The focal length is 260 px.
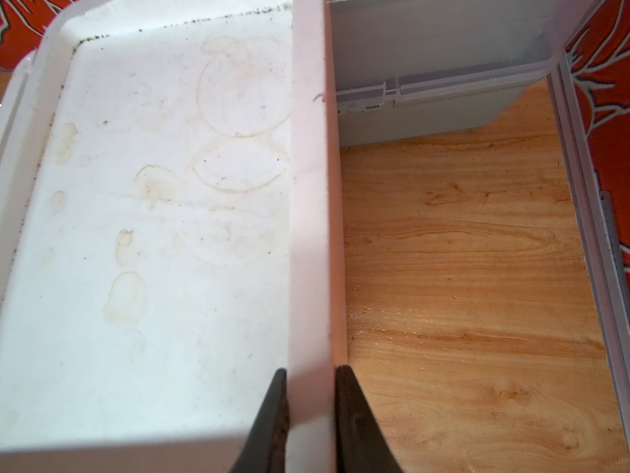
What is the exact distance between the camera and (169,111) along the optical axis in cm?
14.7

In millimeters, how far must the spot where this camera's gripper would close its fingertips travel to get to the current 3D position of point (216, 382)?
43

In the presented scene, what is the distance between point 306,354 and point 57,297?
0.13 metres

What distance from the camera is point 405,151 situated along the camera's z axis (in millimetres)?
385

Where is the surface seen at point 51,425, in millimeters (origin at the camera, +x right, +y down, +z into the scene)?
(-112, 75, 114)

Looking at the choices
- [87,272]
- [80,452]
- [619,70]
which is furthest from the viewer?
[619,70]

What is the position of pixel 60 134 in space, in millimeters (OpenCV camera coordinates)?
(-152, -56, 156)

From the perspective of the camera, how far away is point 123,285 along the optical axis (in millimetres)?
126

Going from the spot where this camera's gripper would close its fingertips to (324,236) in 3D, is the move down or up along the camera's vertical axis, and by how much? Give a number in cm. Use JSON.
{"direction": "up", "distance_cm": 4.9}

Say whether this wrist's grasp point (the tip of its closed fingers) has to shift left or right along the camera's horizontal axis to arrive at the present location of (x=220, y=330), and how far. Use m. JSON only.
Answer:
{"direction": "left", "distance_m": 0.041}

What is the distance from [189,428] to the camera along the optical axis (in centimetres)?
10.6

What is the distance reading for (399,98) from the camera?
11.41 inches

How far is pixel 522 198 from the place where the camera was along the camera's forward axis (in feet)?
1.14

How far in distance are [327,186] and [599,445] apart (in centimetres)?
41.7

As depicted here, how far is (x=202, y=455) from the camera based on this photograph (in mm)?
103

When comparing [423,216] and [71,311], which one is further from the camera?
[423,216]

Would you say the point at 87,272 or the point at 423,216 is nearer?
the point at 87,272

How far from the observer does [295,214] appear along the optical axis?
3.74 inches

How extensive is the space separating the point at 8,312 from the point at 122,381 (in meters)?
0.08

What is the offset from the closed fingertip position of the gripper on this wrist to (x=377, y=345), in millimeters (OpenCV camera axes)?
(77, 77, 236)

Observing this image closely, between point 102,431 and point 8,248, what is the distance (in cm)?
10.5

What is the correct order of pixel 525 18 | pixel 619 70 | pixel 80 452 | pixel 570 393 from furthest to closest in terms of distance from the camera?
pixel 619 70 → pixel 570 393 → pixel 525 18 → pixel 80 452

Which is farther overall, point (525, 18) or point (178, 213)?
point (525, 18)

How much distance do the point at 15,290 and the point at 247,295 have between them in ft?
0.41

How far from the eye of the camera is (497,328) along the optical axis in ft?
1.05

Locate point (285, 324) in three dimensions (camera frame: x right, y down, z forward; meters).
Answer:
(-0.012, 0.034, 0.109)

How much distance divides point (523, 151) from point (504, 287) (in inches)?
7.11
